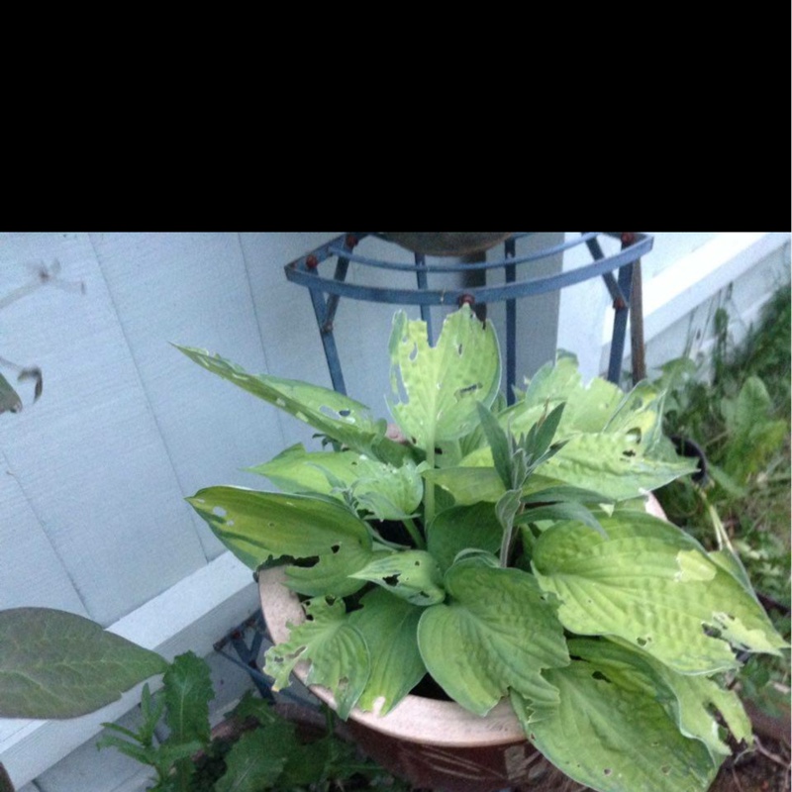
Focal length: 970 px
Where along the depth axis is the large green leaf near [651, 592], counting from the camera? Use a full sentence. In camera coordinates, the large green leaf near [651, 592] has a depth of 0.729 metres.
How far is the pot rim from where the picture was taken? Use a full sentence. The range from the camera to the pot rim is 0.714 metres.
The plant stem near [429, 485]: how wide? Use a full sentence. The plant stem near [429, 485] has a width of 0.008 metres.
longest dimension the large green leaf near [651, 592]
Use a full sentence. From one end to the other, the large green leaf near [651, 592] is roughly 0.199 metres.
How long is the hosta leaf near [311, 407] please? Use a full sentence. The longest side of the hosta leaf near [311, 407] is approximately 0.210 metres.
How far would I have to move to get from the pot rim near [411, 707] to the hosta leaf near [311, 407] in a straight line? Use a full sentence. distance from the pot rim near [411, 707] to the hosta leaf near [311, 407] is roughly 0.249 metres
